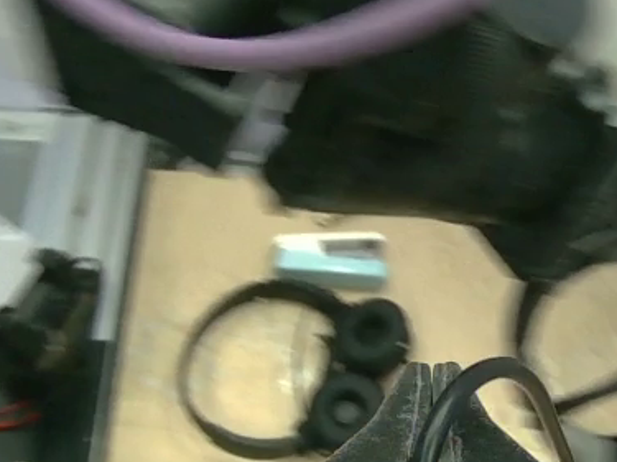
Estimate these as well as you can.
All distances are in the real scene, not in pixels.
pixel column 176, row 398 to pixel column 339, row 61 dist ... 46.9 cm
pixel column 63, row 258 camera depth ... 54.2 cm
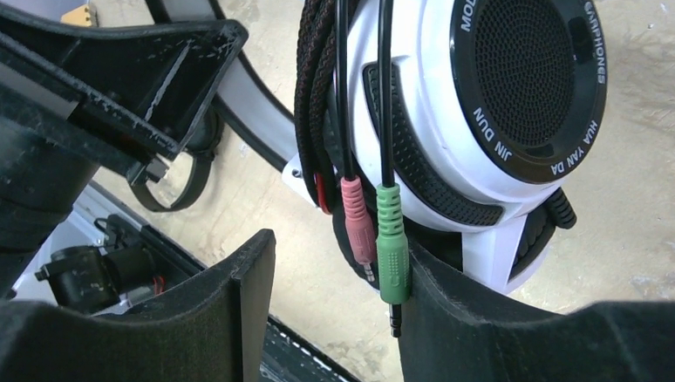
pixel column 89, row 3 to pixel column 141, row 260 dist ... 38.2 cm
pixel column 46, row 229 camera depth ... 18.1 cm
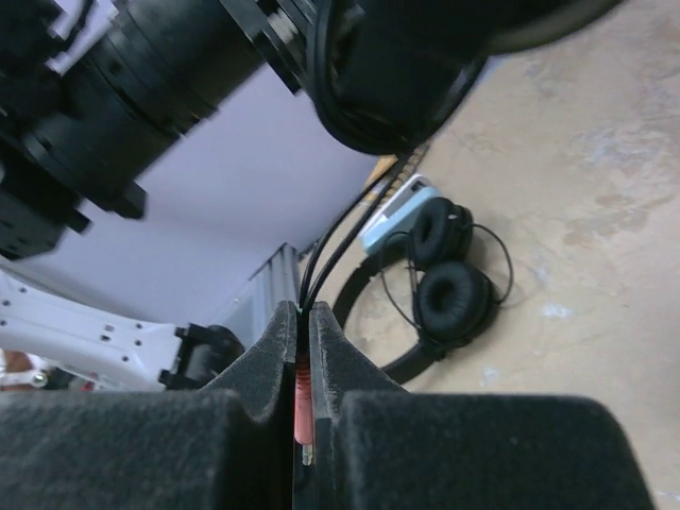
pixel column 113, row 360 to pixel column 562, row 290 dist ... 38.7 cm
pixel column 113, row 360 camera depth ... 41.0 cm
